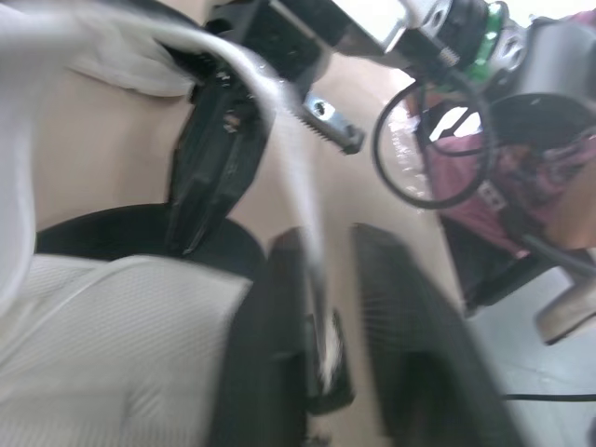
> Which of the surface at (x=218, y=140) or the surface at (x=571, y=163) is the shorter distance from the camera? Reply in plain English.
Checking the surface at (x=218, y=140) against the surface at (x=571, y=163), the one with less depth is the surface at (x=218, y=140).
